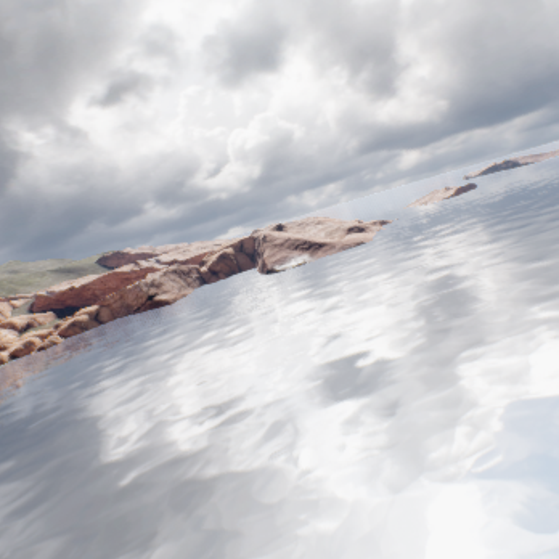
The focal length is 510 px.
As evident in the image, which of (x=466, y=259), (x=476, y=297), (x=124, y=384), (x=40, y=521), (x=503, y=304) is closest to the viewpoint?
(x=40, y=521)

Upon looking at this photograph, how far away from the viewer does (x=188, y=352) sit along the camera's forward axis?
74327 millimetres

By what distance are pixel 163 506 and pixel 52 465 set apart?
60.8ft

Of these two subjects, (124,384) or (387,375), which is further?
(124,384)

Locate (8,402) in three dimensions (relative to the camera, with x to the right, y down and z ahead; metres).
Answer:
(-39.93, 17.66, 78.68)

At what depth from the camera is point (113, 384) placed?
229 feet

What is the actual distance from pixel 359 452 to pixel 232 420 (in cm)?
1463

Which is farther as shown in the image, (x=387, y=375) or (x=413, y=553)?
(x=387, y=375)

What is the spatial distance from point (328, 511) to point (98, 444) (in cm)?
2836

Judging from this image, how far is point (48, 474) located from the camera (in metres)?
46.1

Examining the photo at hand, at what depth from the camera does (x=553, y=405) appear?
105 ft

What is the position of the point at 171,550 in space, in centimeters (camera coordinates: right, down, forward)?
(-588, 1440, 2997)

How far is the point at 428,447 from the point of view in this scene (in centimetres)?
3175

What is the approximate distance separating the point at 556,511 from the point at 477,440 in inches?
280

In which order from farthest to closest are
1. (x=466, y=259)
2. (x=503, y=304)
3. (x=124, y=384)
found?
(x=466, y=259)
(x=124, y=384)
(x=503, y=304)

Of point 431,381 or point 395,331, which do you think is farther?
point 395,331

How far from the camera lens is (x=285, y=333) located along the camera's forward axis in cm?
6839

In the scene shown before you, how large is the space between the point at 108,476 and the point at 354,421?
770 inches

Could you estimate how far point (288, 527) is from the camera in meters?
28.6

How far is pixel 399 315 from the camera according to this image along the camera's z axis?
60.1 metres

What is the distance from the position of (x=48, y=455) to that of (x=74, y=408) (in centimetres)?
1357

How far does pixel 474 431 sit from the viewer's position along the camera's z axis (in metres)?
31.9

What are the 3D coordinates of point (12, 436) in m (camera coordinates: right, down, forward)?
(-30.30, 17.34, 60.92)
